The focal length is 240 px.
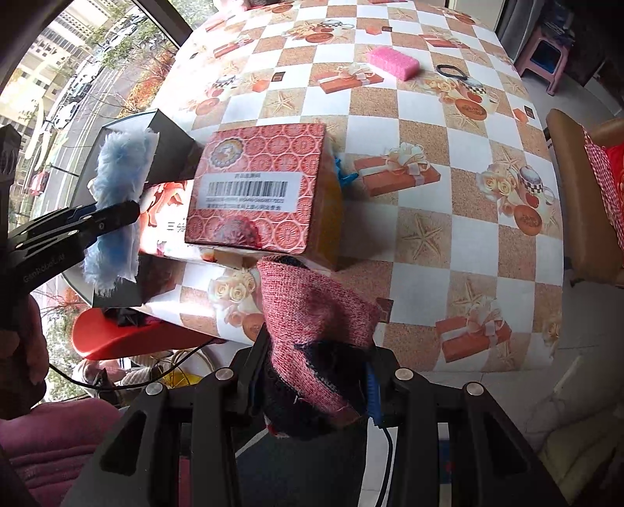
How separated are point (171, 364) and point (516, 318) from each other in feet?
3.800

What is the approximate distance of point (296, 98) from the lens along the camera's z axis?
0.287 m

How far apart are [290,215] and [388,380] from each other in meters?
0.084

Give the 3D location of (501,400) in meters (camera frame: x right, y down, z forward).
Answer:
(0.795, 0.569, 0.669)

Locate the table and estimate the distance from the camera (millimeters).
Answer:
(468,250), 231 millimeters

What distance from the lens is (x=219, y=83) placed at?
322 mm

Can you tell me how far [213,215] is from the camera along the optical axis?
123 millimetres

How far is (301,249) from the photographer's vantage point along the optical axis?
112 millimetres

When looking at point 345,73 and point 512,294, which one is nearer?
point 512,294

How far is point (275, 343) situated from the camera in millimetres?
81

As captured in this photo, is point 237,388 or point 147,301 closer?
point 237,388

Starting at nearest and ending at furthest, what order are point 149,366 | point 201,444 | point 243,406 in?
point 201,444
point 243,406
point 149,366

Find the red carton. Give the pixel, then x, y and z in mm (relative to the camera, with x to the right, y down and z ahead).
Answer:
[257, 187], at (-30, -42, 118)

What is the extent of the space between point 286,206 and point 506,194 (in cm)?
28.4

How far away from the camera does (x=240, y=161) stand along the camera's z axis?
0.401 feet

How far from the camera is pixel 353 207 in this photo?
0.260 meters

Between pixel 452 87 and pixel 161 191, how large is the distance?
1.421 feet

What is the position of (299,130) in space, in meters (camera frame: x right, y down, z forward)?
(-0.008, -0.076, 0.119)

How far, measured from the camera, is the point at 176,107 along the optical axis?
0.339 m
